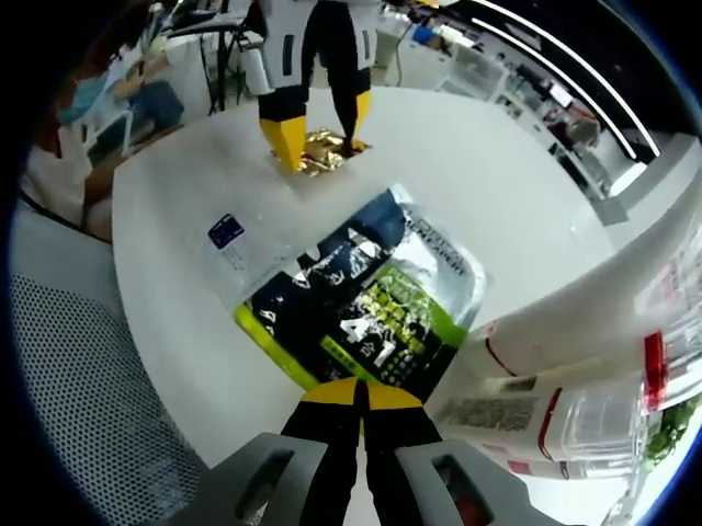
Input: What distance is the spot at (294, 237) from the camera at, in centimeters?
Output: About 14.9 cm from the camera.
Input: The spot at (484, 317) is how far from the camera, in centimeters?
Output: 16.6 cm from the camera.
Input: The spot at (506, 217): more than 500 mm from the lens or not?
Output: No.
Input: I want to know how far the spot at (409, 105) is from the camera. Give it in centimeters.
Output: 31.2 cm.
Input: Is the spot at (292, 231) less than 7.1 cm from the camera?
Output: No.
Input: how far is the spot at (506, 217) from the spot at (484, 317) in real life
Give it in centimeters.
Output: That's roughly 14.8 cm.
